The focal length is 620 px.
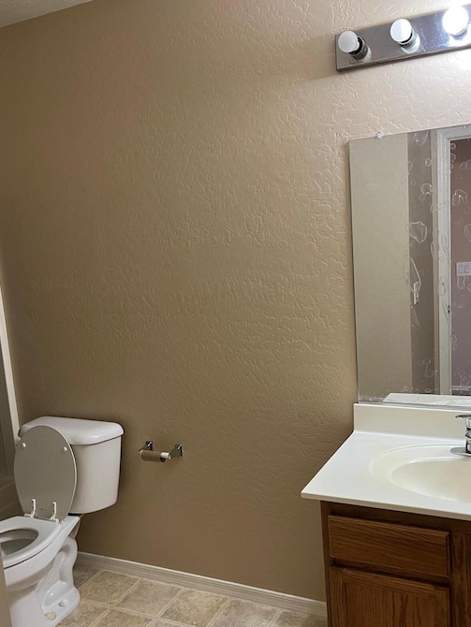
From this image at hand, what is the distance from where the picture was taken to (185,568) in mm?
2674

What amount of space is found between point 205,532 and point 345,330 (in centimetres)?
109

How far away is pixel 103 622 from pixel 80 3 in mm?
2480

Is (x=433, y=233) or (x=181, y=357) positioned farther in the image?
(x=181, y=357)

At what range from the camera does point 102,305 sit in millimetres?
2686

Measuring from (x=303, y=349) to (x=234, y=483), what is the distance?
0.65m

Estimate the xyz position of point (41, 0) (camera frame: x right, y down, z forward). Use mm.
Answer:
(-751, -1212, 2479)

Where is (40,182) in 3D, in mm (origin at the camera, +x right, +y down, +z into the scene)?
(-850, -572, 2754)

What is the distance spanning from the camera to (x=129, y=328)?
8.66ft

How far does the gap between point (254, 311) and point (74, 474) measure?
104 cm

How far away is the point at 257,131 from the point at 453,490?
140cm

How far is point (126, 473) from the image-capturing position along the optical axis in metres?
2.75

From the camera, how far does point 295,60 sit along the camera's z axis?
2.17m

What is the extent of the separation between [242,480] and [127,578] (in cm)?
81

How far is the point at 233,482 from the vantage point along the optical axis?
8.22 ft

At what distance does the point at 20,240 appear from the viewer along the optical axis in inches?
112

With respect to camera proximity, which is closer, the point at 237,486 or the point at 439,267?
the point at 439,267

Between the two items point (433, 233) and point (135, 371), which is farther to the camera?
point (135, 371)

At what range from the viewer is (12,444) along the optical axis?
2.98 metres

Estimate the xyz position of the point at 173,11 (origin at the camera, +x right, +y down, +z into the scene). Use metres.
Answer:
(-0.23, -1.12, 2.37)

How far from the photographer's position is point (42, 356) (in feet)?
9.45
